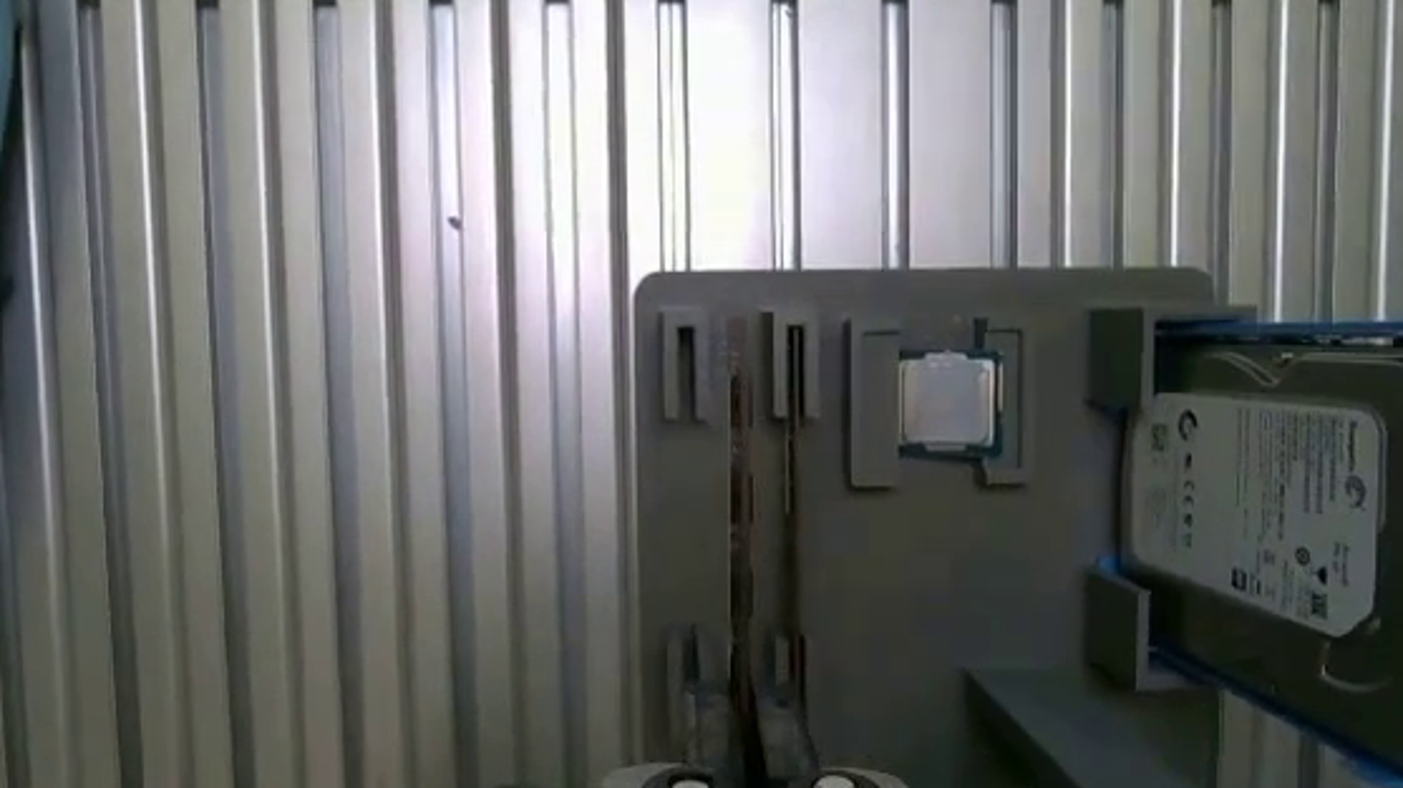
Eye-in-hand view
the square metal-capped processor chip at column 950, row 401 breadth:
3 cm
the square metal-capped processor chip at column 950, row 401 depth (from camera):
34 cm
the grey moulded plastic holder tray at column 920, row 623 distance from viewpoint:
35 cm
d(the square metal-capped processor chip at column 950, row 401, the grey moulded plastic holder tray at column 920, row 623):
8 cm
